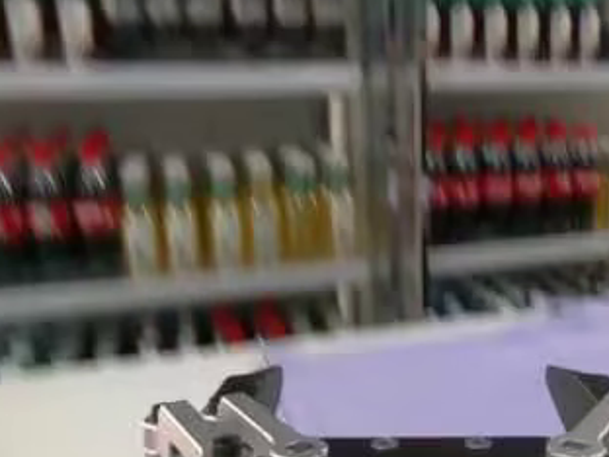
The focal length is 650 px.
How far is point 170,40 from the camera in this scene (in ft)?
2.73

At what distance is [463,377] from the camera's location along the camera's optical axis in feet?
1.44

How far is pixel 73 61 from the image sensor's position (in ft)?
2.62

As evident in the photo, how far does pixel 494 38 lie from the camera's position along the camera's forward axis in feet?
3.00

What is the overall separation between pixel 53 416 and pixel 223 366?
11.1cm

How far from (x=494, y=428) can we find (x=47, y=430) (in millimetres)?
270

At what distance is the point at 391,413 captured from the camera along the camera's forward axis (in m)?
0.40

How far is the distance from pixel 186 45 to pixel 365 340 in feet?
1.66

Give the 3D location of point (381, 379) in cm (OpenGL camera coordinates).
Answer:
(5.4, -10.4, -44.1)

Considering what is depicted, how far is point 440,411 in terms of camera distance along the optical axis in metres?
0.40

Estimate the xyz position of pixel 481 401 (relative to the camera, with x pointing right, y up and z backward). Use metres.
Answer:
(0.116, -0.113, -0.412)

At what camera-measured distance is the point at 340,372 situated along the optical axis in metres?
0.45

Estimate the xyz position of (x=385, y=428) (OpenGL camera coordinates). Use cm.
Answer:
(5.0, -12.1, -38.9)

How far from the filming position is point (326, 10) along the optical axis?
2.765 ft

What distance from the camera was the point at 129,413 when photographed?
1.376 ft
